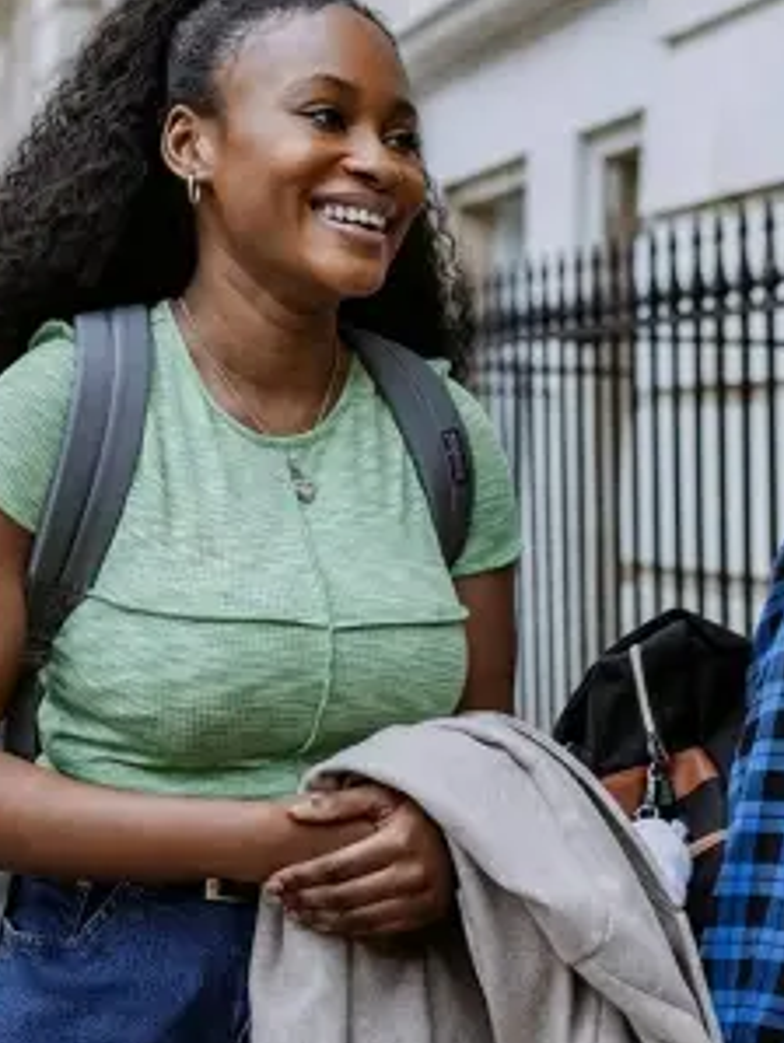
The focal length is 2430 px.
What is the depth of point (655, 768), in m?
2.87
